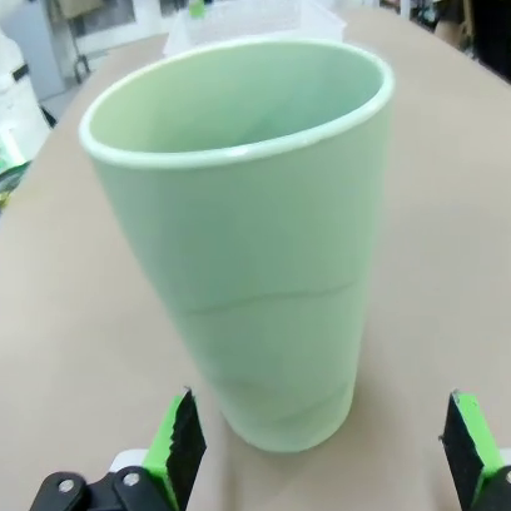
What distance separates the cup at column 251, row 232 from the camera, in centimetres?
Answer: 10.2 cm.
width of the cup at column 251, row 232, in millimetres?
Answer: 70 mm.
